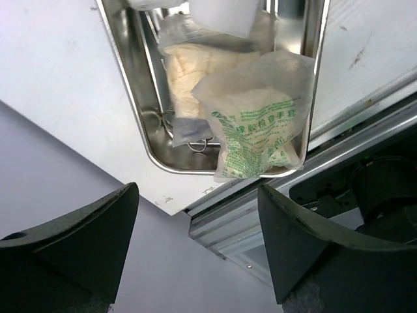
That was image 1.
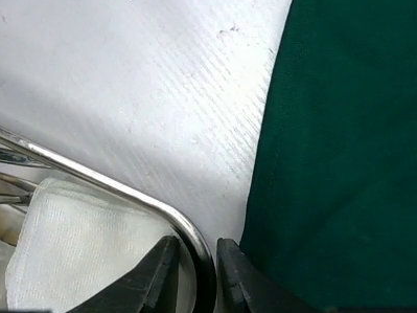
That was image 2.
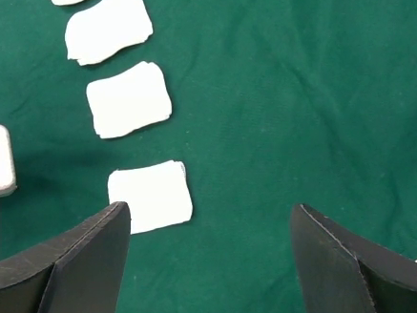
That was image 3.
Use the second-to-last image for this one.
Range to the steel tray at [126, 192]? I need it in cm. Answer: 16.9 cm
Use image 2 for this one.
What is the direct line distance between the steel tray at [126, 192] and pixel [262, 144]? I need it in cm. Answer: 5.9 cm
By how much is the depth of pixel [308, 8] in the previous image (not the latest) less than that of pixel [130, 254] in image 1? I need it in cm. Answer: 18.3 cm
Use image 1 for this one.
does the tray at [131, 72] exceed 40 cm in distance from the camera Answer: no
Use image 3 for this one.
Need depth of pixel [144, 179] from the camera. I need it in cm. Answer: 31.4 cm
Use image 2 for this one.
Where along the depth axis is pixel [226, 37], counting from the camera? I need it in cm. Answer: 17.6 cm
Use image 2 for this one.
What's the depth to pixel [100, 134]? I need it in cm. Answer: 17.8 cm
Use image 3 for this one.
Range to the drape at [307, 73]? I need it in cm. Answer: 30.7 cm
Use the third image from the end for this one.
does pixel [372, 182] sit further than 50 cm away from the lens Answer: no
